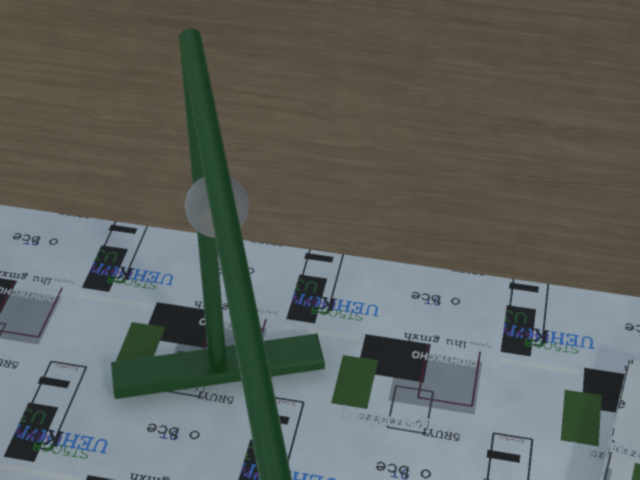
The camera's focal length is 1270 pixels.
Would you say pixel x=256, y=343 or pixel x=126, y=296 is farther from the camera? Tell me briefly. Pixel x=126, y=296, I'd say.
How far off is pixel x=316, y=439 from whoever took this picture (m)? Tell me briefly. That's 0.926 m.
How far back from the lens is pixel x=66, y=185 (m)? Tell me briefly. Pixel x=66, y=185 sits about 2.161 m away.
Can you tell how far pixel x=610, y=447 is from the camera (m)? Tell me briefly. It's roughly 0.890 m from the lens.
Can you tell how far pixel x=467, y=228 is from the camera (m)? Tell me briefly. Estimated at 2.087 m.
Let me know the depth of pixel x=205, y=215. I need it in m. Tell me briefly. Roughly 0.672 m from the viewpoint.
